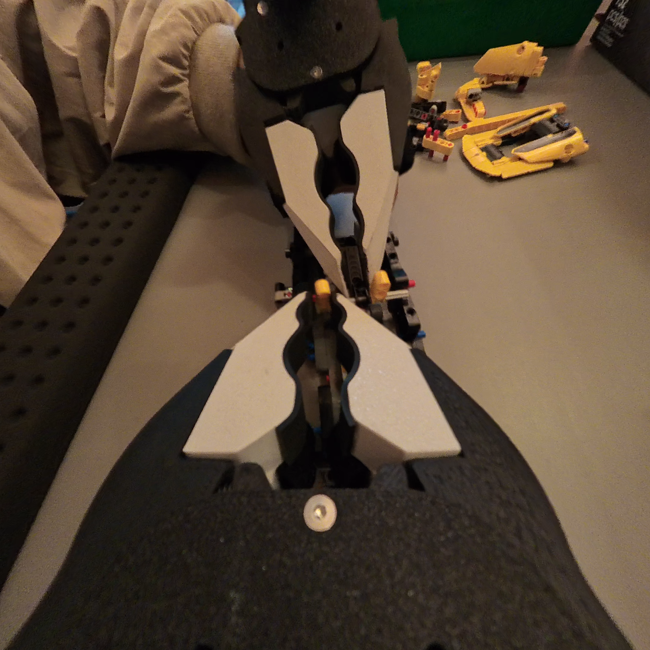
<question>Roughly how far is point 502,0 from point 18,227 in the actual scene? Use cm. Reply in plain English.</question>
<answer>About 57.7 cm apart.</answer>
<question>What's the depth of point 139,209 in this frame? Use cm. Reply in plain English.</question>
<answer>It's about 26.9 cm away.</answer>
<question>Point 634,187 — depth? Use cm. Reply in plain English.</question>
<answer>23.3 cm from the camera.</answer>
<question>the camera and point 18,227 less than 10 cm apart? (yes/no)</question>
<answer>no</answer>
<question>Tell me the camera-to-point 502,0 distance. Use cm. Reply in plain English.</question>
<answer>31.9 cm, roughly.</answer>
